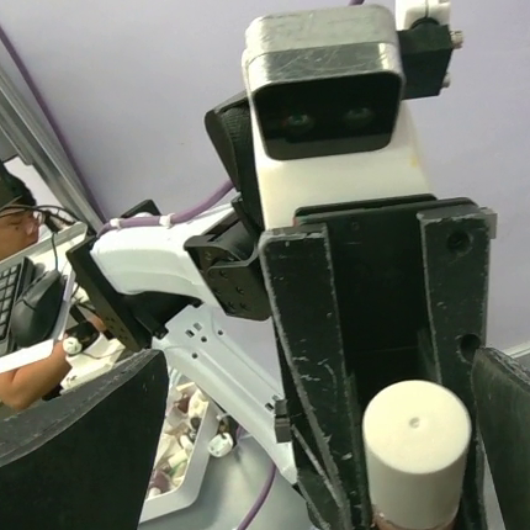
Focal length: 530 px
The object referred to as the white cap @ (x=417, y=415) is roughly 37mm long.
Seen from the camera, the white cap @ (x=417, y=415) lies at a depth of 120mm.
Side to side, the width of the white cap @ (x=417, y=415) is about 21mm.
